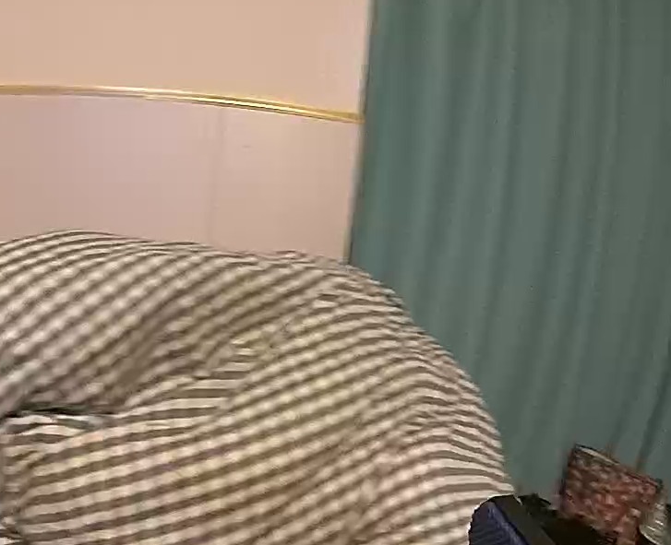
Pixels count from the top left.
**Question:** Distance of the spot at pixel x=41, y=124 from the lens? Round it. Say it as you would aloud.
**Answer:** one hundred nineteen centimetres

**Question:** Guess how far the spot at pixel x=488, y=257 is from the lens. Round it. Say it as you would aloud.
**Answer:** one hundred fifty-two centimetres

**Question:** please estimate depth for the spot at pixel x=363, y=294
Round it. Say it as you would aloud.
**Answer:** sixty-nine centimetres

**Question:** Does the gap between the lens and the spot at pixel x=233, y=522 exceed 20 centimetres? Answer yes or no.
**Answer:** yes

